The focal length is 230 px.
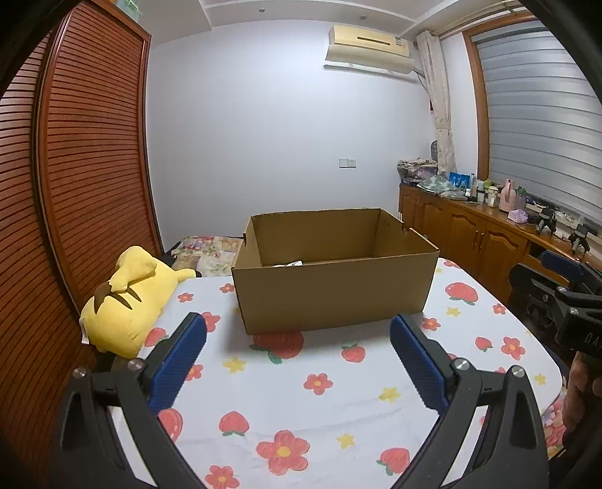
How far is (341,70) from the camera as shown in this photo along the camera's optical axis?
167.9cm

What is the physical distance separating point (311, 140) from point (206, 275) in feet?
5.102

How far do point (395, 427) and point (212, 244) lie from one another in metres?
1.338

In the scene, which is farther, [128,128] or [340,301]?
[128,128]

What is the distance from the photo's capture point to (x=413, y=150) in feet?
6.751

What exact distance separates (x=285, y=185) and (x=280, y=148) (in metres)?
0.354

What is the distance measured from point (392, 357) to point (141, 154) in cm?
132.5

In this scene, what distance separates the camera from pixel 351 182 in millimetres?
2152

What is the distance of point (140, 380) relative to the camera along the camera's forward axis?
0.057 metres

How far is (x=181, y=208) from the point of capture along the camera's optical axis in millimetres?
2040

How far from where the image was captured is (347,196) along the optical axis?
220.4 centimetres

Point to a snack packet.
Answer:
[292, 264]

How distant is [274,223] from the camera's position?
0.505 metres

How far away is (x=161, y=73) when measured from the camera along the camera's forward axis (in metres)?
1.447

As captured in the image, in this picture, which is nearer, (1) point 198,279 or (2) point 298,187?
(1) point 198,279

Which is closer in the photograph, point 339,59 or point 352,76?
point 339,59

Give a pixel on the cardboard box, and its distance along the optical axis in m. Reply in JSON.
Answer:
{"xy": [333, 297], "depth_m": 0.316}

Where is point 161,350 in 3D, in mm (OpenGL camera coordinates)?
(-55, -40, -74)

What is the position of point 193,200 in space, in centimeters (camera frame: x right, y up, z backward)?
(-101.9, 47.2, -202.9)
